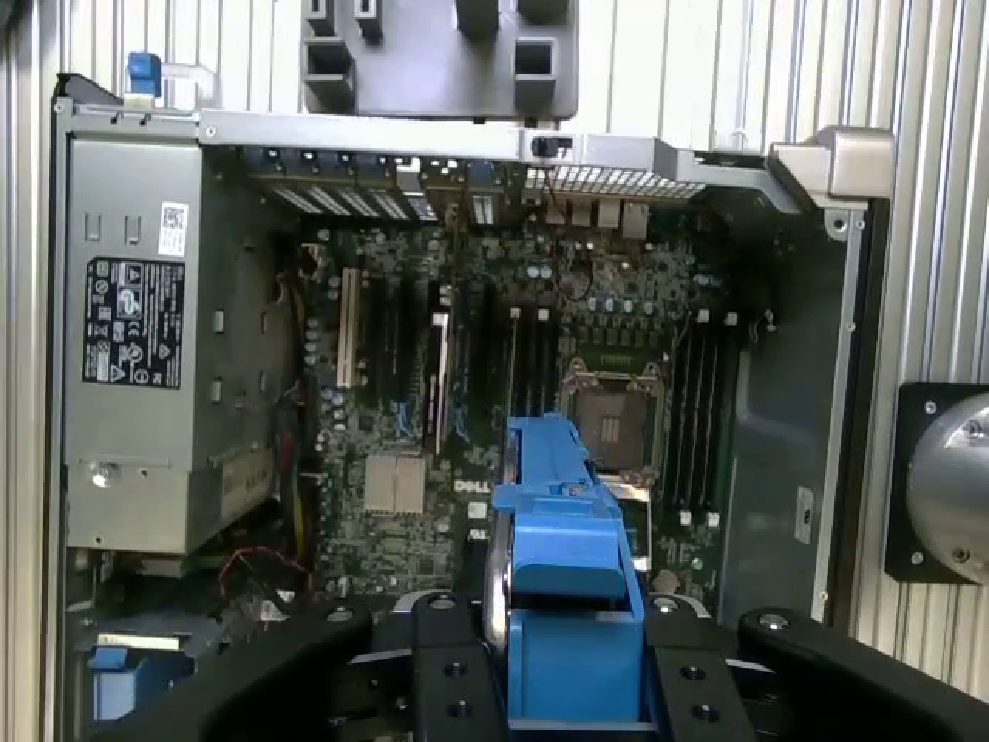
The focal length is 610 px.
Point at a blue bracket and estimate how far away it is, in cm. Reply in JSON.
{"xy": [575, 656], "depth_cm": 10.3}
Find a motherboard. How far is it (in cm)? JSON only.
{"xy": [444, 333], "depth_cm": 39.0}
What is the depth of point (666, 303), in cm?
45.6
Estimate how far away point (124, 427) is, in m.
0.314
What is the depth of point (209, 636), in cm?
35.2
